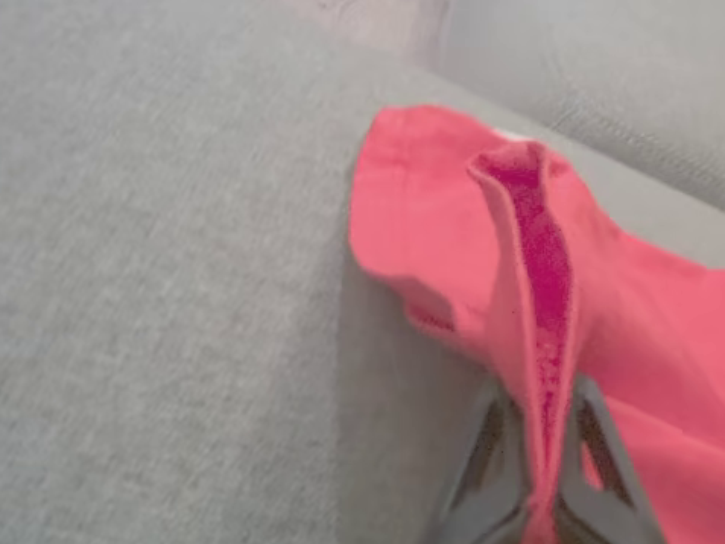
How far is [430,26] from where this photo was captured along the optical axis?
1.397 m

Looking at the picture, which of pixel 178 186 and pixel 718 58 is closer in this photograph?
pixel 178 186

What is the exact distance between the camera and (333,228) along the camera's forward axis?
23.7 centimetres

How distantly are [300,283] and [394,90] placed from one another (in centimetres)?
14.9

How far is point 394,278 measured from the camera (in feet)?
0.705

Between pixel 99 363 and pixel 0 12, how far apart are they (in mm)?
148

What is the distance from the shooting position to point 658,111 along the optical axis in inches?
21.64

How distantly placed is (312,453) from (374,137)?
13.5 cm

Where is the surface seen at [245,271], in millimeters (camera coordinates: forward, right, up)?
(212, -30, 0)

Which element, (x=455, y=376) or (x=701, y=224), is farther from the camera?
(x=701, y=224)

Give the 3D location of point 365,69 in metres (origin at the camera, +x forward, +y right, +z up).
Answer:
(0.343, 0.003, 0.089)

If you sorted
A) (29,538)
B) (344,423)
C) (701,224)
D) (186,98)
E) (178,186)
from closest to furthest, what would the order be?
(29,538) → (344,423) → (178,186) → (186,98) → (701,224)

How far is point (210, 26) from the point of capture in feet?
1.035

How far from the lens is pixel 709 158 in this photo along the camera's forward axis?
54.1 cm

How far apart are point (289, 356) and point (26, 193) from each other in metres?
0.077

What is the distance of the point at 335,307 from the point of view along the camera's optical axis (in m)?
0.211

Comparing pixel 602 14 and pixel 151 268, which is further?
pixel 602 14

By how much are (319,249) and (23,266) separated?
0.074 metres

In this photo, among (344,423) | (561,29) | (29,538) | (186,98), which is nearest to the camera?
(29,538)

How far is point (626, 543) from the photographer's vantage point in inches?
2.70

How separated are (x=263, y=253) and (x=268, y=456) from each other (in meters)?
0.066

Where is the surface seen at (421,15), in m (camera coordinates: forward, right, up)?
(1.422, 0.113, 0.472)

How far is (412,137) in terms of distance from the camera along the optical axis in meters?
0.278
